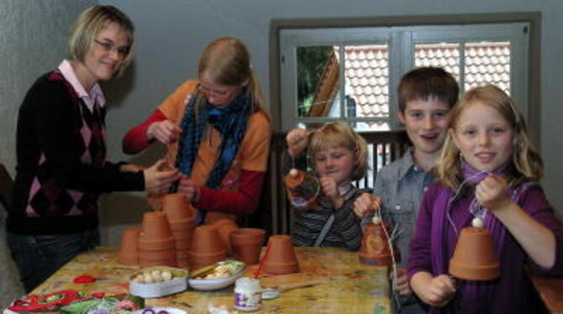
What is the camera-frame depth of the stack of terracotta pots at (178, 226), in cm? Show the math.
Edges: (168, 194), (188, 268)
Physical size across the view ≈ 21.9 cm
Apparent size = √((188 - 168)² + (268 - 194)²) = 77 px
Focal length ≈ 740 px
Depth = focal length × physical size / apparent size = 740 × 21.9 / 77 = 210.5 cm
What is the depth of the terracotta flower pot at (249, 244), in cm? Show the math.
Edges: (247, 228), (247, 265)
Physical size across the view ≈ 10.8 cm
Apparent size = 265 - 228 = 37 px
Depth = focal length × physical size / apparent size = 740 × 10.8 / 37 = 216.0 cm
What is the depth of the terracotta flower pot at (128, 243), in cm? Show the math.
Edges: (130, 227), (127, 265)
Physical size across the view ≈ 11.2 cm
Apparent size = √((130 - 127)² + (265 - 227)²) = 38 px
Depth = focal length × physical size / apparent size = 740 × 11.2 / 38 = 218.1 cm
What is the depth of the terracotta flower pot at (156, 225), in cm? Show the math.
Edges: (141, 233), (172, 233)
Physical size across the view ≈ 8.4 cm
Apparent size = 172 - 141 = 31 px
Depth = focal length × physical size / apparent size = 740 × 8.4 / 31 = 200.5 cm
